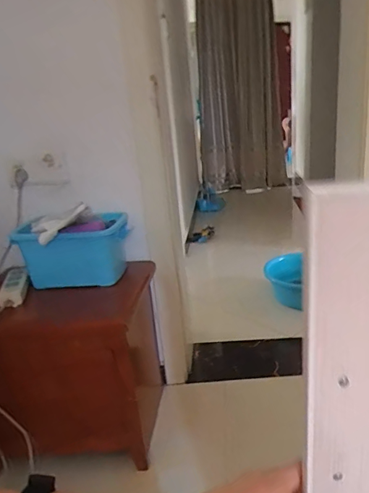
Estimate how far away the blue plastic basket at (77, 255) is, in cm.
119.4
